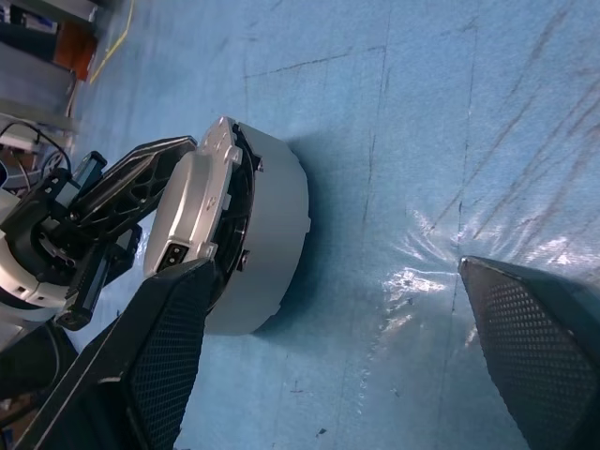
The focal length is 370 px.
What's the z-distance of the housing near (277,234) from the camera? 13.9 cm.
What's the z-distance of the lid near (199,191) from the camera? 13.5 cm.
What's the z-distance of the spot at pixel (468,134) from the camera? 11.1 cm.
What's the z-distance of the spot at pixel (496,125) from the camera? 10.5 cm.
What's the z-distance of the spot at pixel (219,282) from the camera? 13.3 cm.
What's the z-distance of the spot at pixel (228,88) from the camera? 24.6 cm.
